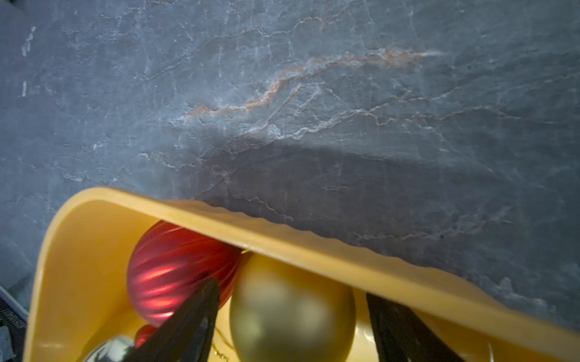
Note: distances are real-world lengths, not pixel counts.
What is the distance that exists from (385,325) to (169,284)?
93 millimetres

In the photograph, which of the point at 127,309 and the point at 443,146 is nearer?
the point at 443,146

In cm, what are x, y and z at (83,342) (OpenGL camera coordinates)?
(-12.7, -9.5, -12.4)

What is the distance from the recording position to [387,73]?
0.118 m

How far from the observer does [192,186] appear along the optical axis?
0.523ft

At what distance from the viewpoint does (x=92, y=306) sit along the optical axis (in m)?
0.126

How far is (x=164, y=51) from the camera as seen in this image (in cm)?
17.5

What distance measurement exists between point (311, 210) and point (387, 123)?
65 millimetres

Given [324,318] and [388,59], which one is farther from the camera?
[388,59]

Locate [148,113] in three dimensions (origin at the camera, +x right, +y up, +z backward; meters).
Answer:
(-0.126, 0.051, -0.178)

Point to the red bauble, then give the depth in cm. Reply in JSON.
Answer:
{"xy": [175, 269], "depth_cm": 9.2}

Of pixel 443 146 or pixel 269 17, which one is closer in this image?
pixel 443 146

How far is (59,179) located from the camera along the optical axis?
0.711ft

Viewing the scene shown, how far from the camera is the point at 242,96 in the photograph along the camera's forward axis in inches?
5.84

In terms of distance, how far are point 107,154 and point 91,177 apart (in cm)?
3.0

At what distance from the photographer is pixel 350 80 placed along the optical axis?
0.124 meters

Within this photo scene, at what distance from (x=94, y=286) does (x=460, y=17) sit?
25.5 centimetres

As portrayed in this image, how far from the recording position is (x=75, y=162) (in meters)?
0.209

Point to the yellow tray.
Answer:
[314, 244]

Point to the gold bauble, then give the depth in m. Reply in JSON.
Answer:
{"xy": [291, 314], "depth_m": 0.081}
